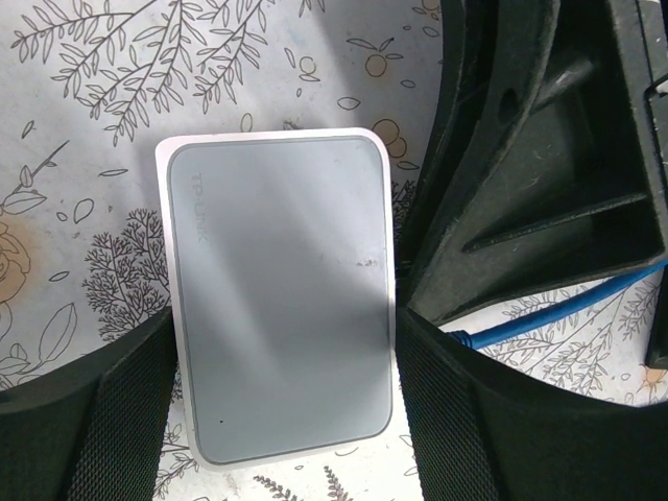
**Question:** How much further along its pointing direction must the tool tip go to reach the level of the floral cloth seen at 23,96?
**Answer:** Close to 0.039 metres.

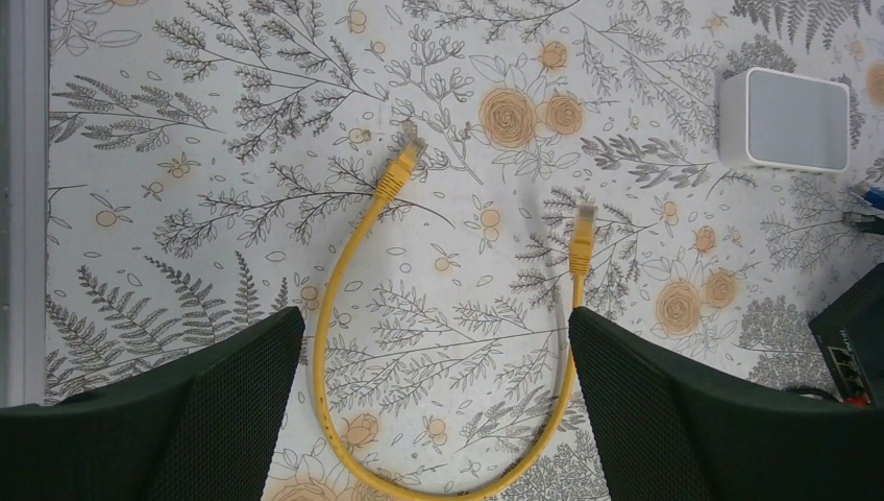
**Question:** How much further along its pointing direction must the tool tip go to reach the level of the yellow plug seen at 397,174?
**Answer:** Close to 0.118 metres.

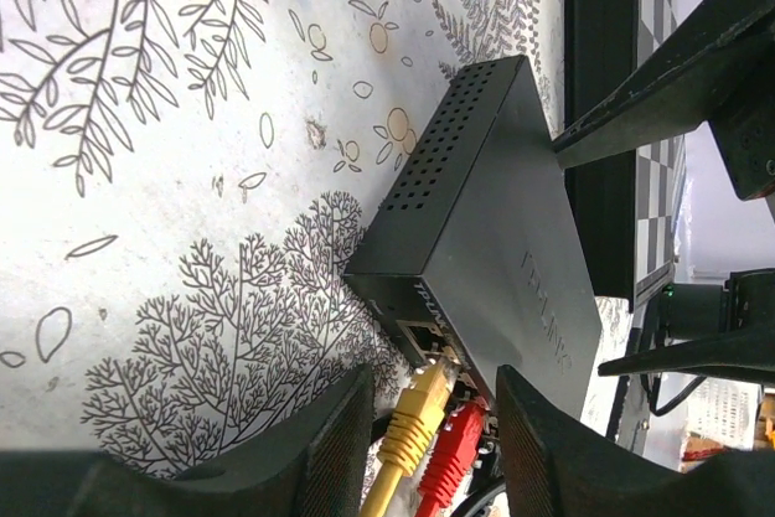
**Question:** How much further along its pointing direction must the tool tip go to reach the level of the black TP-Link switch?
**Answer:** Close to 0.022 metres.

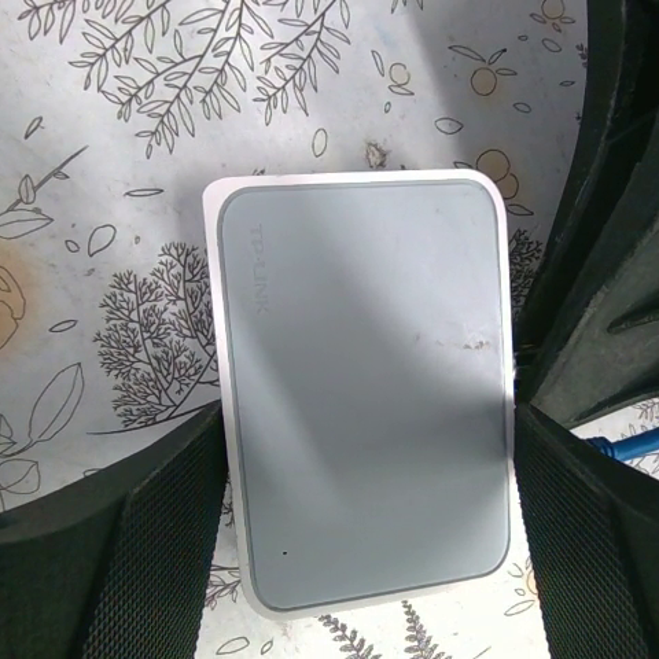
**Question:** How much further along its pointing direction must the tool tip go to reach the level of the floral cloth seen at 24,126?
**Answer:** Close to 0.039 metres.

